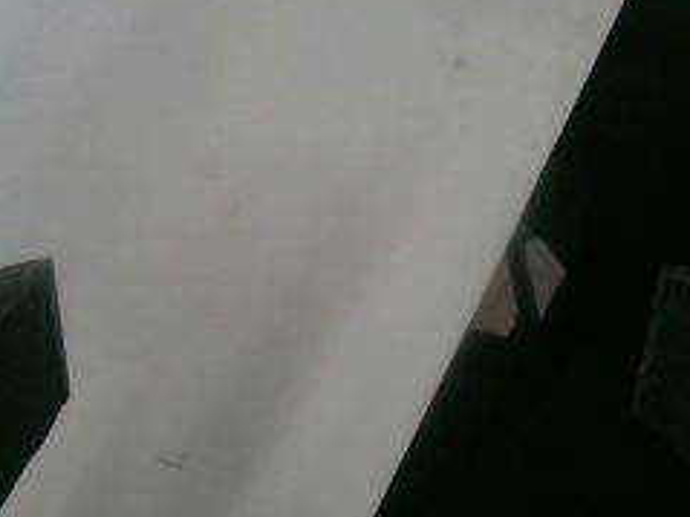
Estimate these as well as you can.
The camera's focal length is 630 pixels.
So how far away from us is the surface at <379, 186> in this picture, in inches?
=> ~7.5 inches
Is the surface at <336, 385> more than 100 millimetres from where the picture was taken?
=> yes
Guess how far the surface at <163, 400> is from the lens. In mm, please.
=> ~174 millimetres
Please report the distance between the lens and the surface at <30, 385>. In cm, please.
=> ~8.1 centimetres
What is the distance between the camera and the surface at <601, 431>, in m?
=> ~0.332 metres
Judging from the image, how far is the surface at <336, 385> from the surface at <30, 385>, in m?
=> ~0.115 metres
